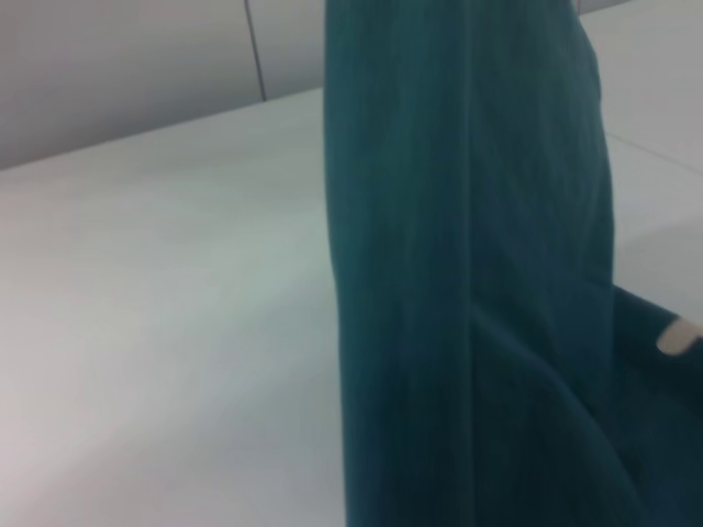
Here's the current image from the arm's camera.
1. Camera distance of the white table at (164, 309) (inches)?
Around 15.1 inches.
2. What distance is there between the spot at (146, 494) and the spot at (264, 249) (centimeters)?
It comes to 18.5 centimeters.
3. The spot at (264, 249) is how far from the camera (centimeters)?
Roughly 42.3 centimeters from the viewpoint.
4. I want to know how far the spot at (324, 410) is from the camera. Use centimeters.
I'd say 29.6 centimeters.
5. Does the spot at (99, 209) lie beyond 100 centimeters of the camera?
No.
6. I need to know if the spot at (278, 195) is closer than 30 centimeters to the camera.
No.
